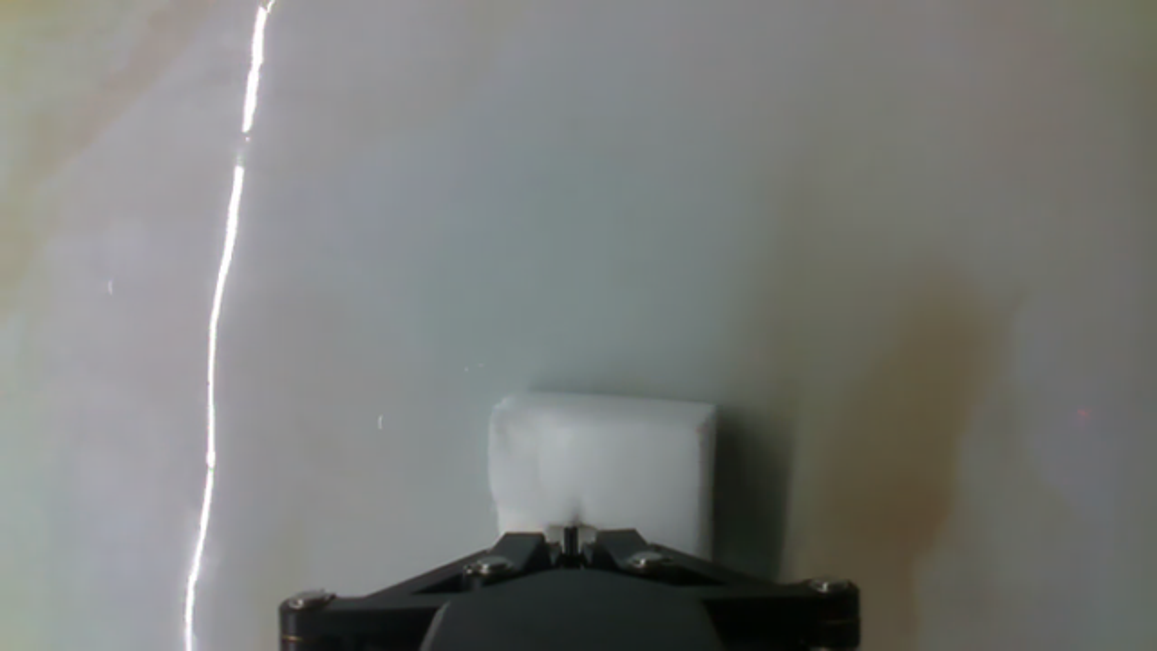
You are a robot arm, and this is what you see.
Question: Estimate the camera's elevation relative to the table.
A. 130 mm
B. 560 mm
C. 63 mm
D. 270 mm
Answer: D.

